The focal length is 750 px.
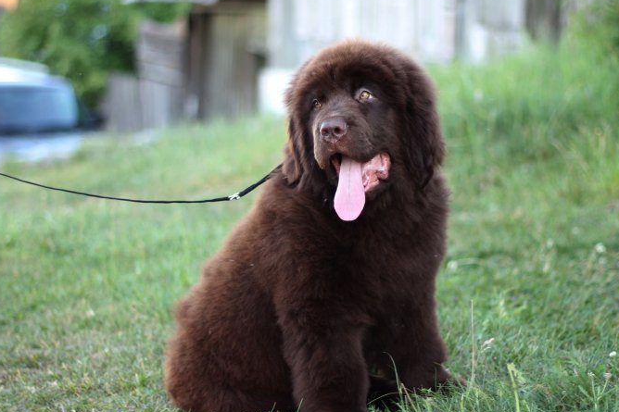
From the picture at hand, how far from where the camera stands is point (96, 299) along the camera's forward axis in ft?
16.4

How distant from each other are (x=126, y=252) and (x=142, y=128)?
1466 centimetres

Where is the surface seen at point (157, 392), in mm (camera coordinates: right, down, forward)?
(-733, 896, 3584)

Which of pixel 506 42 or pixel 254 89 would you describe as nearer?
pixel 506 42

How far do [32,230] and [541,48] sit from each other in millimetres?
5561

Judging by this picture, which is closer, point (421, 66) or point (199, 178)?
point (421, 66)

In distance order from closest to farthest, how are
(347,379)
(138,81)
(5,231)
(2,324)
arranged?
(347,379) → (2,324) → (5,231) → (138,81)

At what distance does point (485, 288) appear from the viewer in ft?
15.3

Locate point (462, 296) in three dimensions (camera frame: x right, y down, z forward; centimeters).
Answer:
(94, 55, 452)

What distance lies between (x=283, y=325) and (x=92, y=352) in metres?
1.62

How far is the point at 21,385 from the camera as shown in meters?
3.71

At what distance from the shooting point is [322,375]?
288 centimetres

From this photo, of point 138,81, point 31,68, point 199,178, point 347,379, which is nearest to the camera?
point 347,379

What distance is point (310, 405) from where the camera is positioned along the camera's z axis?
2.94 metres

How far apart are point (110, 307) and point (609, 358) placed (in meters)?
2.98

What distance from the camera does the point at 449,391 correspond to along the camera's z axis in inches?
126

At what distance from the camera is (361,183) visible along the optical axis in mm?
2956

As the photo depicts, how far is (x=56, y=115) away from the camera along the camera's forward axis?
41.0 ft

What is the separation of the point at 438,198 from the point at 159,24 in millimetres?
18627

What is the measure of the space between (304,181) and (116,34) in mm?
19302

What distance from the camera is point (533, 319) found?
4.06 meters

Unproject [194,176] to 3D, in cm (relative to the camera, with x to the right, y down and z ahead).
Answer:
(-140, -36, 905)

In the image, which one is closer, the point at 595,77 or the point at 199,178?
the point at 595,77
